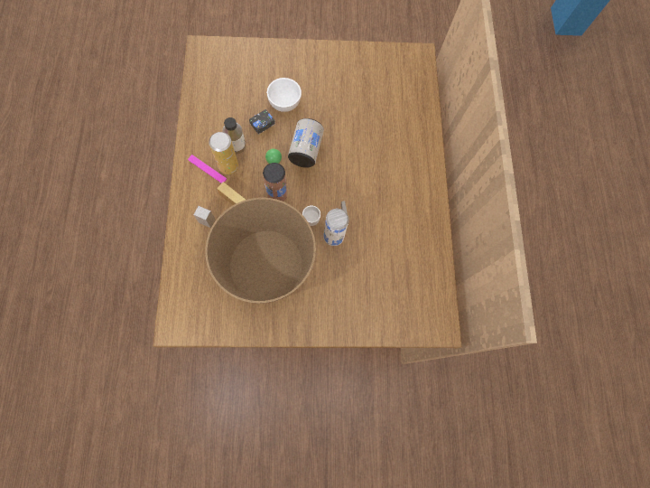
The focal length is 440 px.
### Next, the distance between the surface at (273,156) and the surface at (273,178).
About 14.2 cm.

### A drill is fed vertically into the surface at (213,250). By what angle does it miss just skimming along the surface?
About 10°.

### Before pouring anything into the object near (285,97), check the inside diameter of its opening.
About 8.8 cm.

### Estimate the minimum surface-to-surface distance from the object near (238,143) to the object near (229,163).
About 1.3 cm.

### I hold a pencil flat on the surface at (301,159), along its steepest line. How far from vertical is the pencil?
About 1°.

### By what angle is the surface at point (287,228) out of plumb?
About 11°.

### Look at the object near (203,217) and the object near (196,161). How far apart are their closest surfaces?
About 9.6 cm.

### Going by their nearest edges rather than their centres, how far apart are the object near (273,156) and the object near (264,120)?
About 6.9 cm.

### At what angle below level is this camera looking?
About 73°.

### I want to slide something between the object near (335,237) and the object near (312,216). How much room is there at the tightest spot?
About 2.7 cm.

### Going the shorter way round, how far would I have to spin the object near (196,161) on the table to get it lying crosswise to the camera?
About 35°.

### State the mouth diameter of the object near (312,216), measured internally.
About 4.2 cm.

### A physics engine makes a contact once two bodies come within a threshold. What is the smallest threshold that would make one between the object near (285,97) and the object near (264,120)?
About 2.2 cm.

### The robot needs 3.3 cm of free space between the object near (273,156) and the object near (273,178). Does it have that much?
Yes.

